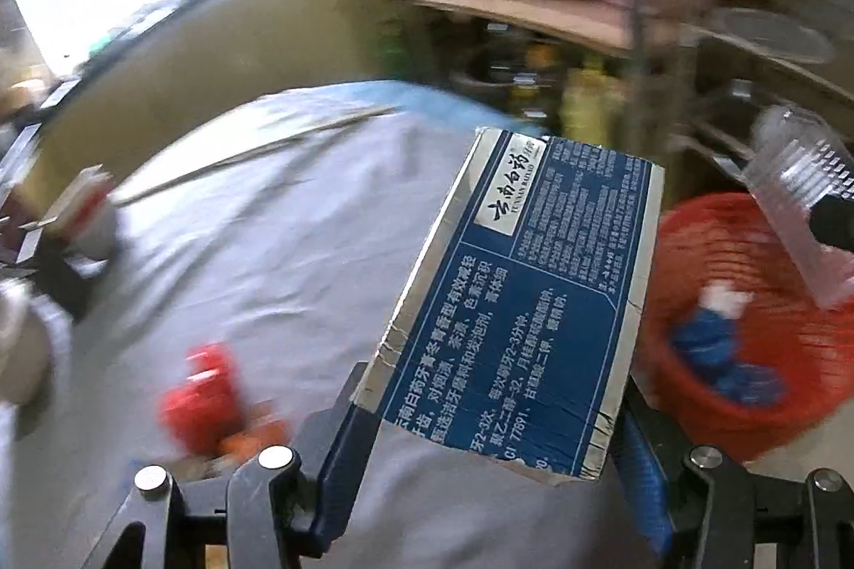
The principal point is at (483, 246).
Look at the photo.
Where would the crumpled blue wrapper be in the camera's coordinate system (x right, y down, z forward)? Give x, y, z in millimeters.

(233, 102, 378)

